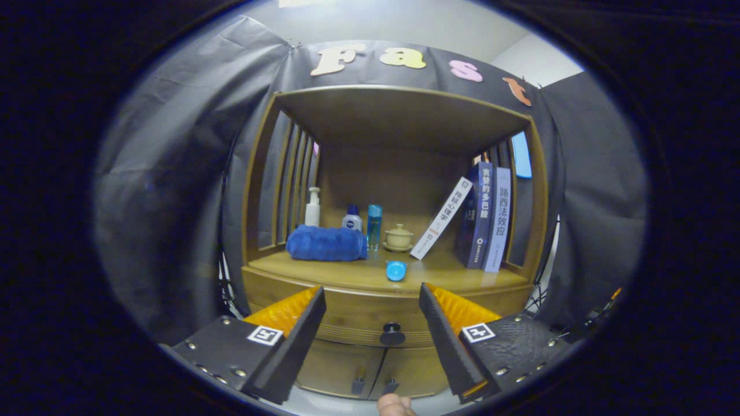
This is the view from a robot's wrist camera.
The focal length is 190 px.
Query: How far does the shut drawer located at x=358, y=329 lie from the point of view of this shot (mm)? Use a full sentence.
Result: Judging by eye, the shut drawer located at x=358, y=329 is 258 millimetres from the camera.
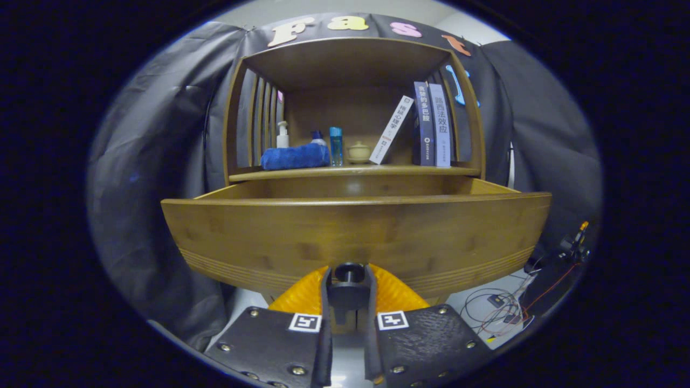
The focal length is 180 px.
Query: How far does the white book located at x=391, y=130 lie from the point of view of this shot (mm)? Use a full sentence.
Result: Judging by eye, the white book located at x=391, y=130 is 443 millimetres from the camera.
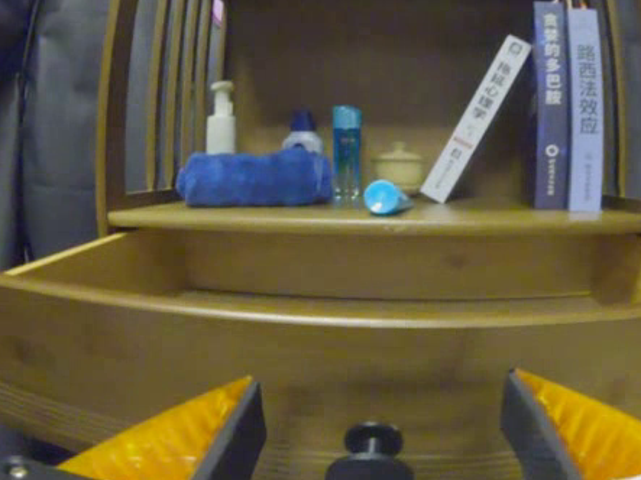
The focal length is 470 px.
Query: How far does the drawer located at x=387, y=359 lie from the point of view of this shot (mm)? Use a full sentence.
Result: Judging by eye, the drawer located at x=387, y=359 is 176 millimetres from the camera.
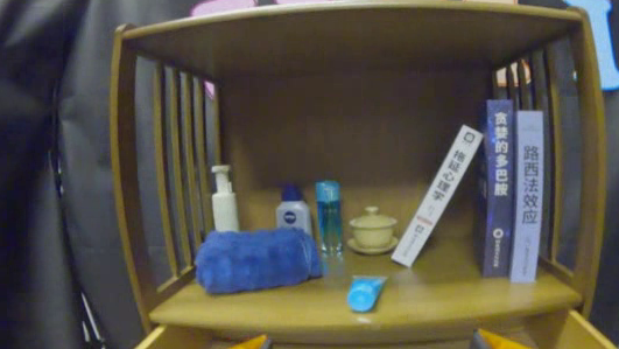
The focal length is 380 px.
Query: How far does the wooden cabinet located at x=361, y=170 lie from the point of view of this shot (mm)? Use a full sentence.
Result: Judging by eye, the wooden cabinet located at x=361, y=170 is 719 millimetres from the camera.
